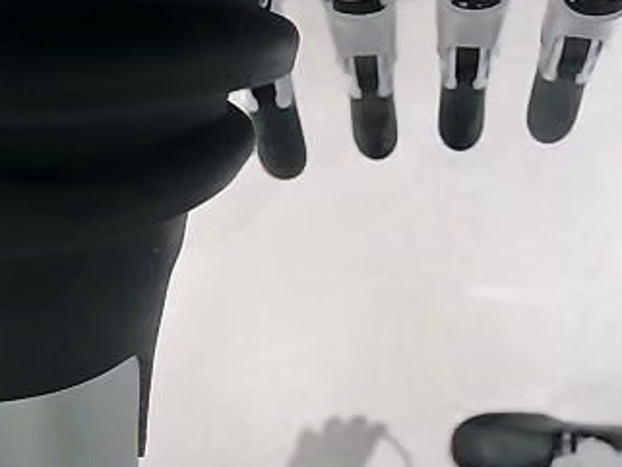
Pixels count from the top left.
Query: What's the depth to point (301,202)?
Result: Depth: 67.8 cm.
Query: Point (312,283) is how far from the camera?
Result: 65.6 cm.
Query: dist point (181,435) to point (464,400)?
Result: 32.8 cm
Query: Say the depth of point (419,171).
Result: That's 61.5 cm.
